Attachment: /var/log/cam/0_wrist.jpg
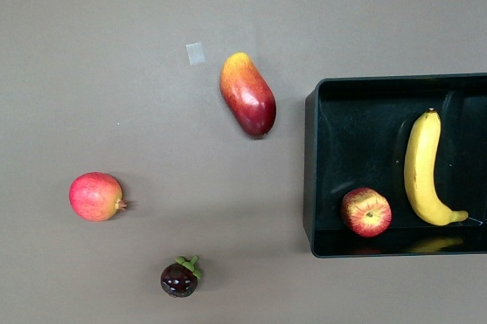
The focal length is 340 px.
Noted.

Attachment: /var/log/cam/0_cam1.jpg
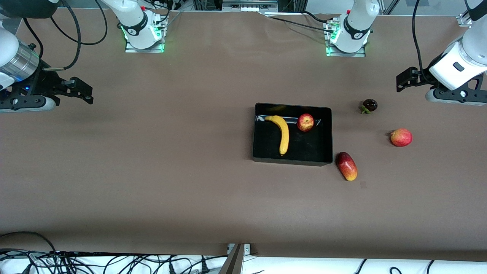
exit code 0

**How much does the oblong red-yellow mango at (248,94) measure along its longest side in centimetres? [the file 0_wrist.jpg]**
It comes to about 11.6 centimeters.

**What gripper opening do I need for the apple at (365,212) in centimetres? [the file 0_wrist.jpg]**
Best guess: 7.7 centimeters.

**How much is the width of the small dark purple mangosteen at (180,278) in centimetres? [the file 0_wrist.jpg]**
I'd say 6.4 centimeters.

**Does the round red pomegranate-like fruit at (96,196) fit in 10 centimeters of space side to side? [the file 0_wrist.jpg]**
yes

